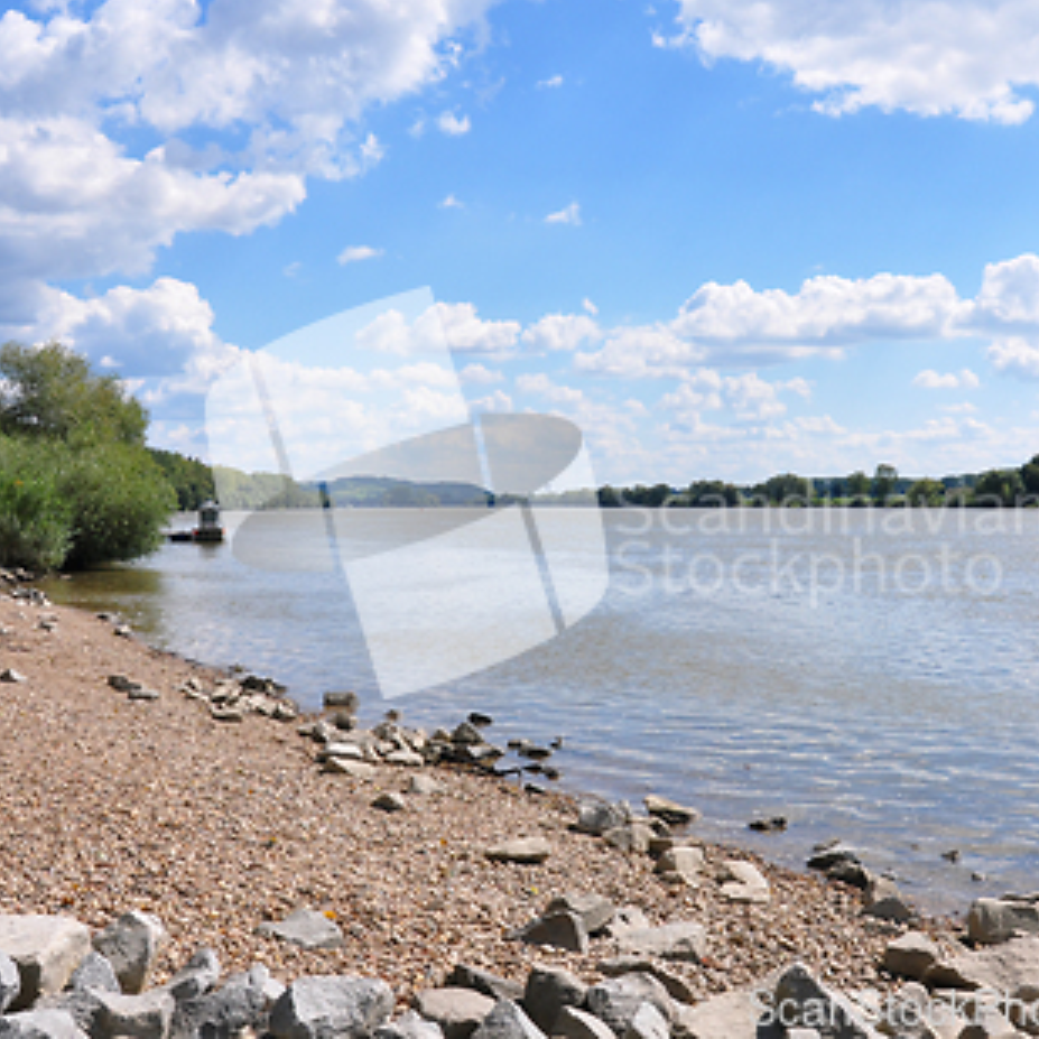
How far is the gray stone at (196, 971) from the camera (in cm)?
499.4
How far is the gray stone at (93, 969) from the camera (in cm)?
486.3
